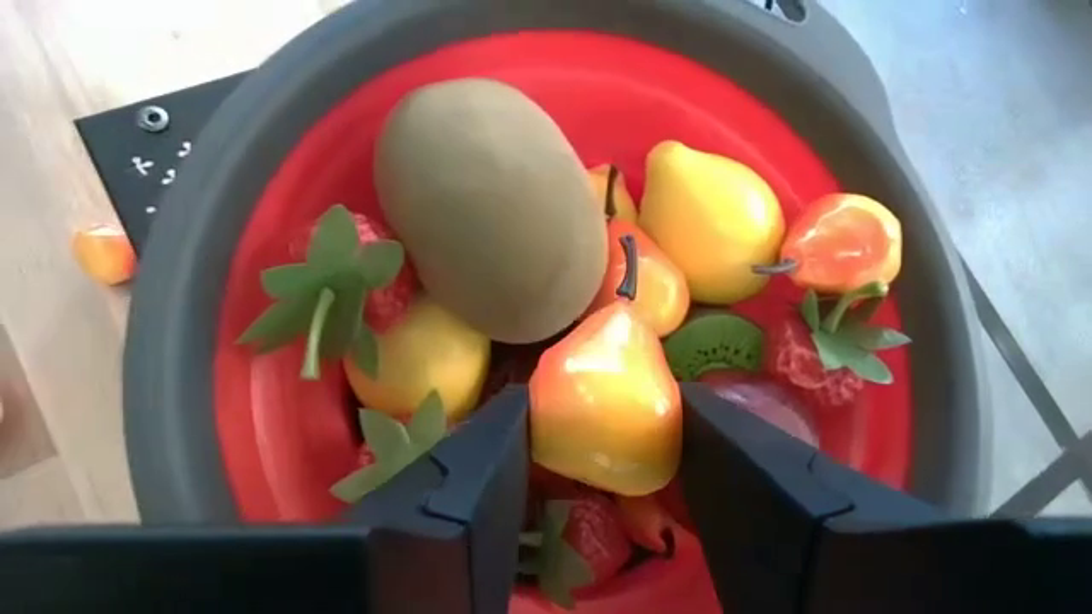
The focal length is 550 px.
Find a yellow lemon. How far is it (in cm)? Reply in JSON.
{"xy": [712, 217], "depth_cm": 15.4}
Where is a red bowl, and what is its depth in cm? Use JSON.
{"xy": [203, 393], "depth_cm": 10.9}
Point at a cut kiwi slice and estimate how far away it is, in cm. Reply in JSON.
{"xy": [714, 343], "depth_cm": 16.4}
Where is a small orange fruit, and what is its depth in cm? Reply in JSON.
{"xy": [847, 243], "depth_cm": 15.0}
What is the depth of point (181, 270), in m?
0.106
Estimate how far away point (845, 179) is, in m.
0.161
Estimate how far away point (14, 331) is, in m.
0.281
